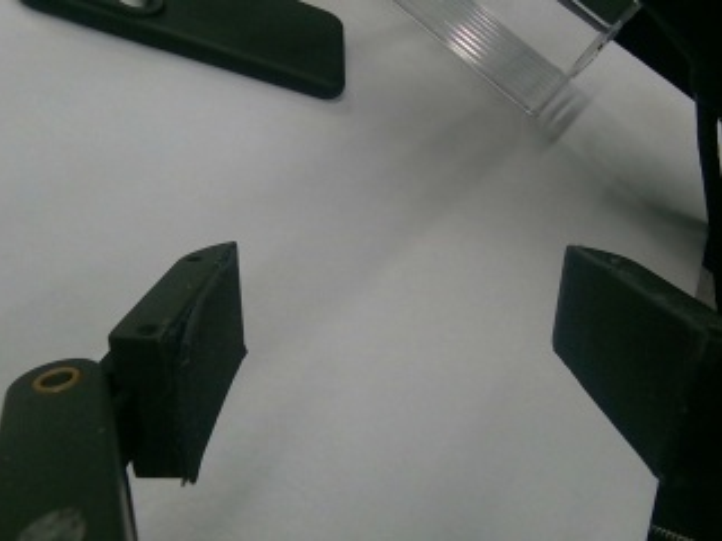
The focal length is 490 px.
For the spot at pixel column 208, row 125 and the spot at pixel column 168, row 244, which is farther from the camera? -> spot at pixel column 208, row 125
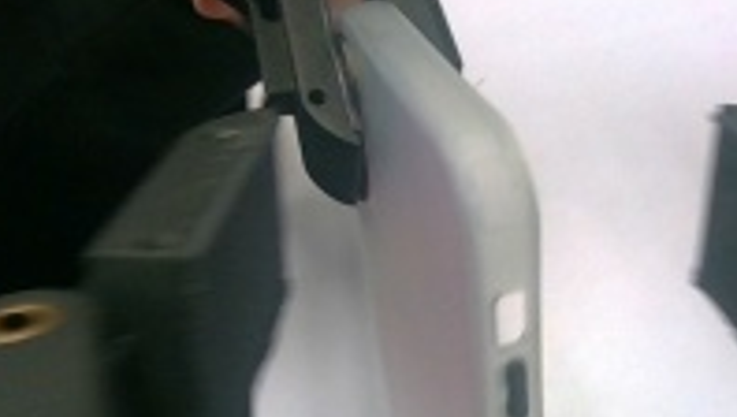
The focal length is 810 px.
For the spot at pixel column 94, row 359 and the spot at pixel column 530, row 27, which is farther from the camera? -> spot at pixel column 530, row 27
